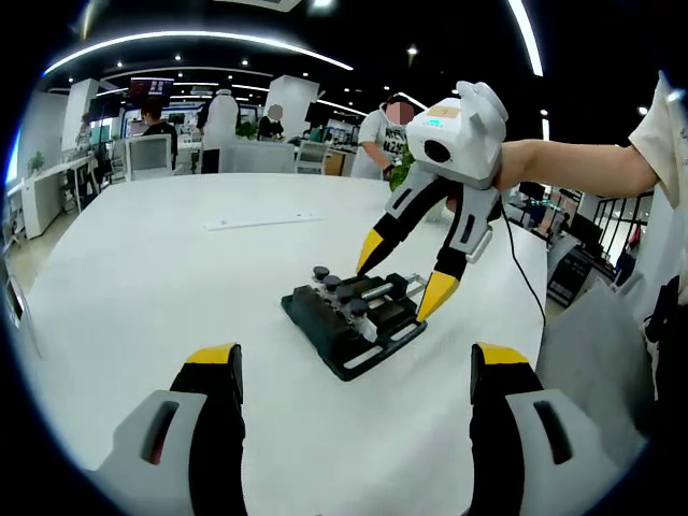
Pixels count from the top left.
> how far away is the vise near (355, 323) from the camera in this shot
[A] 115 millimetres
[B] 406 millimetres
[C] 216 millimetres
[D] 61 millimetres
C
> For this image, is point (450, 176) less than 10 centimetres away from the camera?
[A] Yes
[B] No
B
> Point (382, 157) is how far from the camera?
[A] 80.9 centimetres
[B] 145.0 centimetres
B
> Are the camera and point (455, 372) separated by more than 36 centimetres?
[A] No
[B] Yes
A
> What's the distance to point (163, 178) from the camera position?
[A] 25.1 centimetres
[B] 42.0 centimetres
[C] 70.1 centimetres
C
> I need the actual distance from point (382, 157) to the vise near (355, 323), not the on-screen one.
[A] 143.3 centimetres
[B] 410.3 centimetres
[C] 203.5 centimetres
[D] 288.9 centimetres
A
